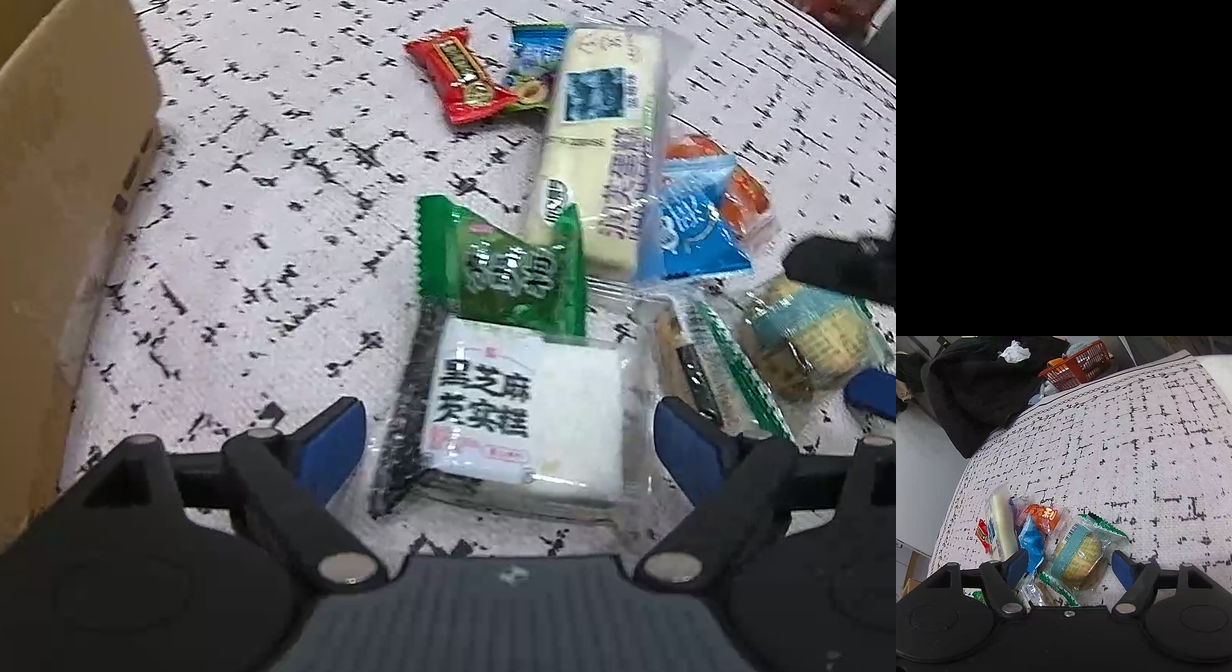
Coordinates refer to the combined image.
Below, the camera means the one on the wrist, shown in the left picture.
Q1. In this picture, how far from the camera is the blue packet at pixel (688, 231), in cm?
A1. ~19.8 cm.

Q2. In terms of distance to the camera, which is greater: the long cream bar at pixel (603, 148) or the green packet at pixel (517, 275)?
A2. The long cream bar.

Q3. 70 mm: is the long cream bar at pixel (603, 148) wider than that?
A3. Nope.

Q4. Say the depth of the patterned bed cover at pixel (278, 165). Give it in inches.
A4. ~8.5 in.

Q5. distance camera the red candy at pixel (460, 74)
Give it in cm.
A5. ~24.6 cm.

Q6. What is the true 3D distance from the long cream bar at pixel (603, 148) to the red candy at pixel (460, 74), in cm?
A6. ~8.7 cm.

